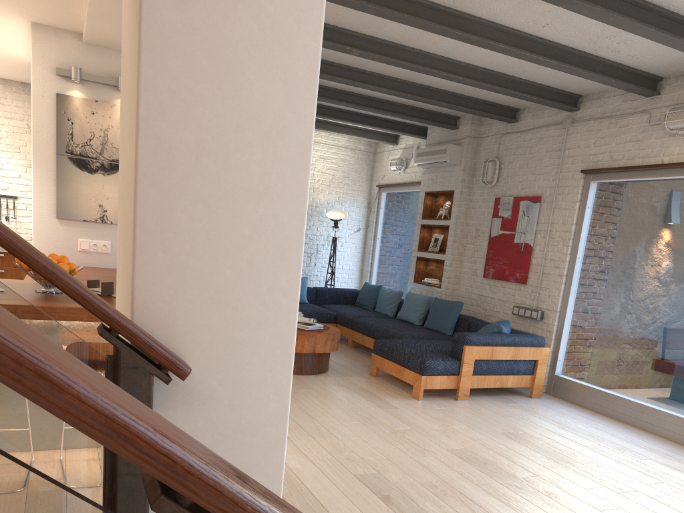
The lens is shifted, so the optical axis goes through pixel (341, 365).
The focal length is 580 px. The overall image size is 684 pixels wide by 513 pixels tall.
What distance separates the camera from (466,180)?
731cm

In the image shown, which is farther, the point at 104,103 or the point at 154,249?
the point at 104,103

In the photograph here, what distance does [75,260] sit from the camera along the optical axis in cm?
514

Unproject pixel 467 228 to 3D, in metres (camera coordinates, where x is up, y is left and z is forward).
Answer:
(1.75, -1.61, 7.46)

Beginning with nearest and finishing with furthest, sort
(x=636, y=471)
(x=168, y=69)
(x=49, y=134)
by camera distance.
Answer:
(x=168, y=69)
(x=636, y=471)
(x=49, y=134)

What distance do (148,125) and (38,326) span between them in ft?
1.75

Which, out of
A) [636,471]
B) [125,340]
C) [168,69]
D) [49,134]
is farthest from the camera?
[49,134]

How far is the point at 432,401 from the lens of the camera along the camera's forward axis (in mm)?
5451

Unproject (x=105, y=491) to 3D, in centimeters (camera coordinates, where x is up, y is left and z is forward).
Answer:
(-32, 59, 146)

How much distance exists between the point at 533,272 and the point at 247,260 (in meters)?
5.46

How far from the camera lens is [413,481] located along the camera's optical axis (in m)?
3.56

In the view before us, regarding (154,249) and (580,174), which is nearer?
(154,249)

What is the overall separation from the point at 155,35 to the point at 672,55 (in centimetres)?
465

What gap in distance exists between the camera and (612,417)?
18.2 ft

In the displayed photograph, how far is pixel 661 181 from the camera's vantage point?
16.9 feet

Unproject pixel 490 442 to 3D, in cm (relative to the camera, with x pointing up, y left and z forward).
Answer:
(-59, -114, 445)

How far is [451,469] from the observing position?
3.81 m

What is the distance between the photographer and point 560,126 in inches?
239

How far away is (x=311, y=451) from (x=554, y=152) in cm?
437

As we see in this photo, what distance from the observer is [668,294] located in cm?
509

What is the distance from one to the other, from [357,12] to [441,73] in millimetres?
1112

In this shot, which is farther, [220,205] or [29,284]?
[29,284]

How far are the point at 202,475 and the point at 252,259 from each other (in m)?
1.07
